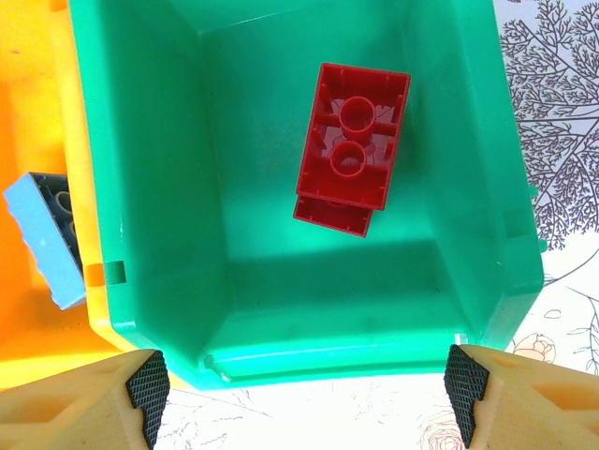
Along the camera's left-right direction, which way would the blue lego seen at (38, 201) have to move to get farther from the red lego seen at (358, 110): right or left? -> Left.
Reading the scene left to right like a line of text, which comes first, the blue lego seen at (38, 201) or the red lego seen at (358, 110)? -> The blue lego.
Discarding the one that sits higher in the picture, which of the red lego seen at (358, 110) or the blue lego seen at (38, 201) is kept? -> The blue lego.
